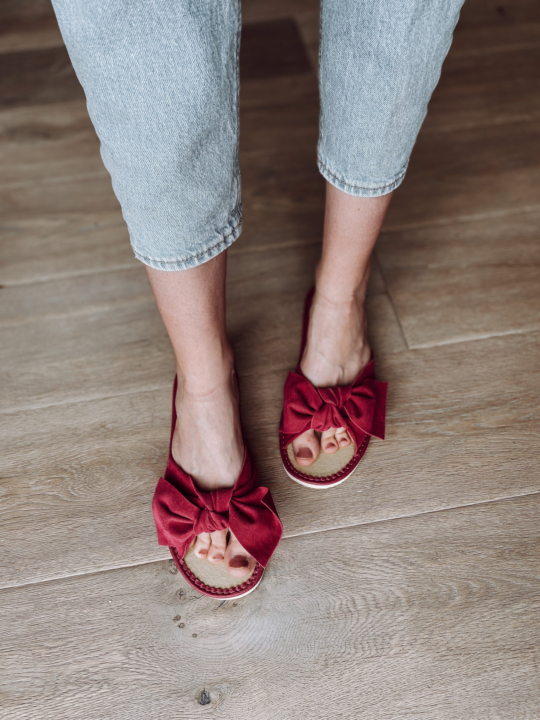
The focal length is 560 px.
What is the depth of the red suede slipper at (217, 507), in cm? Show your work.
Edges: (174, 381), (270, 556)
Real span across the line of sight ≈ 25.2 cm
Apparent span = √((270 - 174)² + (556 - 381)²) = 200 px
Distance from the camera = focal length × real span / apparent span = 560 × 25.2 / 200 = 70.6 cm
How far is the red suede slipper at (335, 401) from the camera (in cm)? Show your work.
Edges: (313, 287), (292, 478)
Real span across the line of sight ≈ 27.6 cm
Apparent span = √((313 - 292)² + (478 - 287)²) = 192 px
Distance from the camera = focal length × real span / apparent span = 560 × 27.6 / 192 = 80.5 cm
